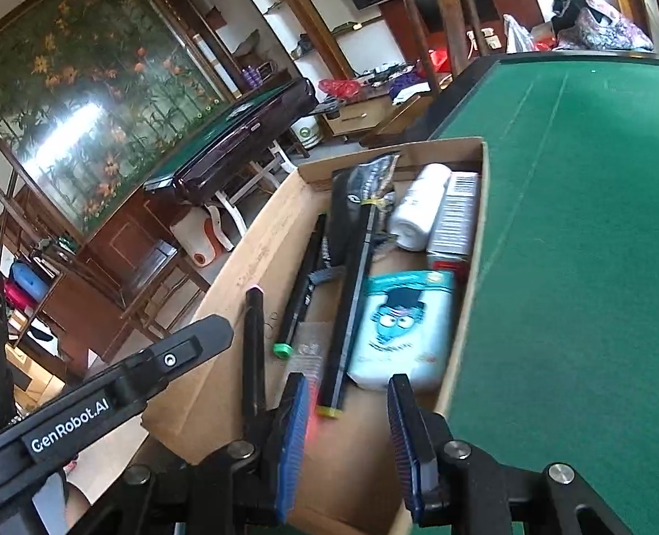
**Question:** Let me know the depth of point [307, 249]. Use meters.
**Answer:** around 0.291 m

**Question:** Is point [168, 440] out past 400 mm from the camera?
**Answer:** no

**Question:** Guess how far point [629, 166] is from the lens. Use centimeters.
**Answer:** around 20.7 cm

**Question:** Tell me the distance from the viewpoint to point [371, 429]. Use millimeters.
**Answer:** around 174 mm

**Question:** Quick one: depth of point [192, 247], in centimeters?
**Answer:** around 233.3 cm

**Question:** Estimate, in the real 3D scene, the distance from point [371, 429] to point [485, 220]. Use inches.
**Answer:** around 7.0 in

